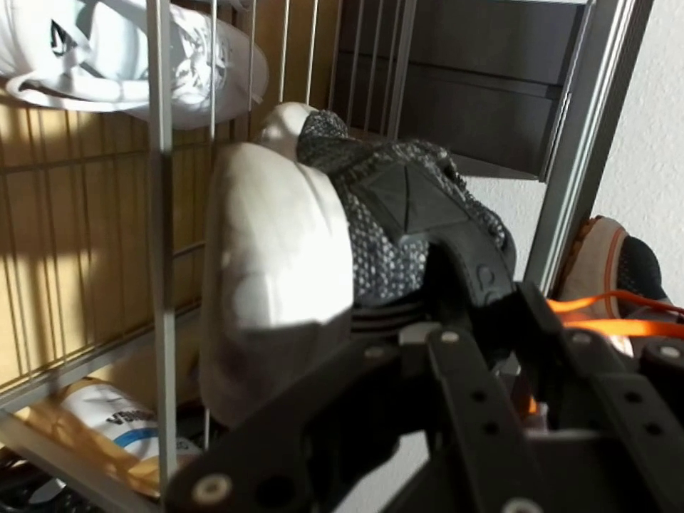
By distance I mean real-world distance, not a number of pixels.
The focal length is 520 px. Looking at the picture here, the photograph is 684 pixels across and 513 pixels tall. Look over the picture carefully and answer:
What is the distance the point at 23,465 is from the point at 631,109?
33.15 inches

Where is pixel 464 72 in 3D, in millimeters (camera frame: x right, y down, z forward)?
(166, -248, 692)

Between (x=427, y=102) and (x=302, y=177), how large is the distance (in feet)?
2.05

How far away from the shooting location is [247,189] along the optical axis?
0.15 m

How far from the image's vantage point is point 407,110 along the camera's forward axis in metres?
0.76

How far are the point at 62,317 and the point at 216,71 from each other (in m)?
0.26

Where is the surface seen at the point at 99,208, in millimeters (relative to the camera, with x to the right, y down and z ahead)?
(-231, -46, 525)

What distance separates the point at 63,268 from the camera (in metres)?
0.51

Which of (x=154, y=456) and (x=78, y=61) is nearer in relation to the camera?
(x=78, y=61)

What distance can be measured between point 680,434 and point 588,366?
26mm

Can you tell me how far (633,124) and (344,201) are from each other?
72.6 cm

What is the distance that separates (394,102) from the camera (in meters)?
0.52

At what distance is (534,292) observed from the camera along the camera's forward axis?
5.96 inches

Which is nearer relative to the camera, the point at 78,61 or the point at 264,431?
the point at 264,431

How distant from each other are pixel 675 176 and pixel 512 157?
0.25 meters

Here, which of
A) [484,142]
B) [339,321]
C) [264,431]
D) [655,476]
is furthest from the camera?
[484,142]

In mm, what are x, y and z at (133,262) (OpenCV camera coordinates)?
(-222, 6, 584)

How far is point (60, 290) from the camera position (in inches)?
20.27

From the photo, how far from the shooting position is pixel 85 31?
38.0 centimetres

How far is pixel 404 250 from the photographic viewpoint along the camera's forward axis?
152 mm

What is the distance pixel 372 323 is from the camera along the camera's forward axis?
0.514 ft

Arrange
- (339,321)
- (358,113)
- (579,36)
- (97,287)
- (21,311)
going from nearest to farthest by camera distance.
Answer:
1. (339,321)
2. (21,311)
3. (97,287)
4. (579,36)
5. (358,113)

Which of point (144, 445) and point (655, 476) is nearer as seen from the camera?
point (655, 476)
